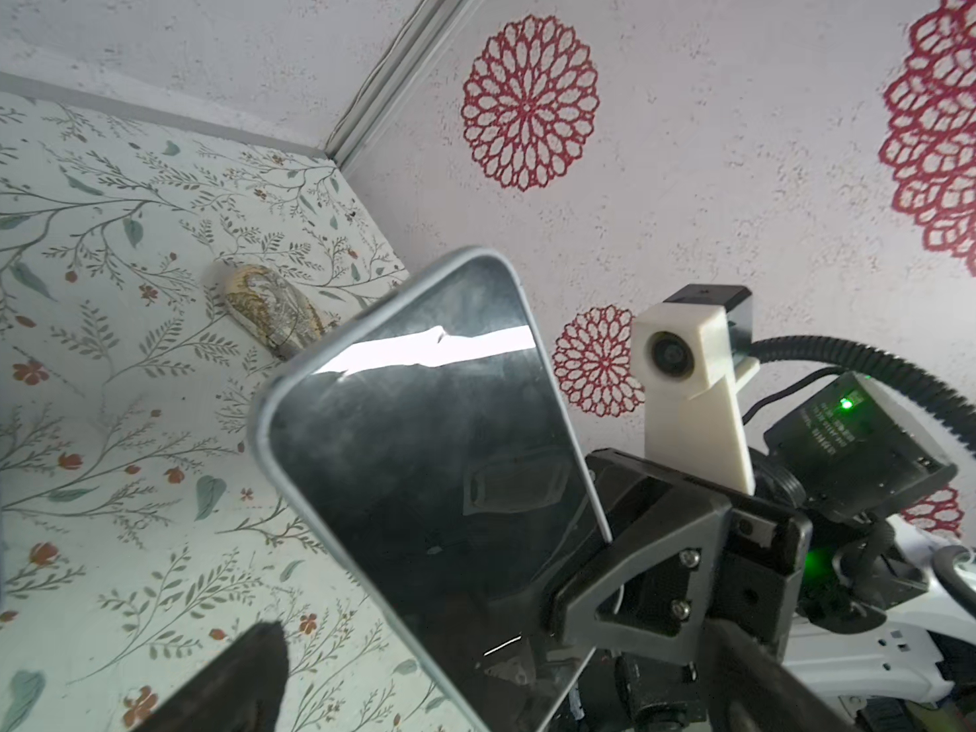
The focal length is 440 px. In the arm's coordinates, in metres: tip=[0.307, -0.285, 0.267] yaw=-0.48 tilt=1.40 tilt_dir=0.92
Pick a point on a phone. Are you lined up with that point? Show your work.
Phone: pixel (418, 447)
Where the gripper would land if lowered straight down: below the picture
Error right in the picture: about -0.032 m
Error up in the picture: about 0.029 m
Picture right, in the arm's axes = (cos(yaw), sin(yaw)) = (cos(-0.48), sin(-0.48)) = (0.887, -0.462)
Picture up, in the arm's axes = (-sin(yaw), cos(yaw)) = (0.462, 0.887)
Move = error right * picture right + error up * picture up = -0.032 * (0.887, -0.462) + 0.029 * (0.462, 0.887) = (-0.015, 0.041) m
New position = tip + move = (0.307, -0.285) + (-0.015, 0.041) = (0.292, -0.244) m
Length of the move = sqrt((-0.015)^2 + 0.041^2) = 0.044 m
Lined up (within 0.02 m)? 0.044 >= 0.02, so no
